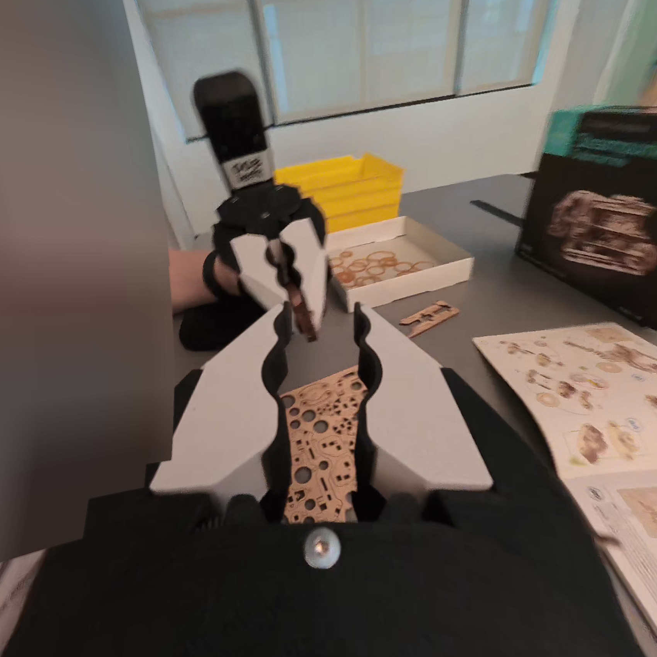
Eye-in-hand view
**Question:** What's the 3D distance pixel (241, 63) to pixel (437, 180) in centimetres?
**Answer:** ~184 cm.

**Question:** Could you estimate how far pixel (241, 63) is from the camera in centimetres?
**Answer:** ~226 cm.

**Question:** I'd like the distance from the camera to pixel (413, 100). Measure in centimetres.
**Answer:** ~261 cm.

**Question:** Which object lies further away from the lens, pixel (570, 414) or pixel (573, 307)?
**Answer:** Pixel (573, 307).

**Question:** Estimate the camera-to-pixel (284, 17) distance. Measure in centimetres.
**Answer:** ~218 cm.

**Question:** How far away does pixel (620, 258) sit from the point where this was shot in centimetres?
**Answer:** ~31 cm.

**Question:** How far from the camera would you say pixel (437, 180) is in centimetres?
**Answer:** ~292 cm.

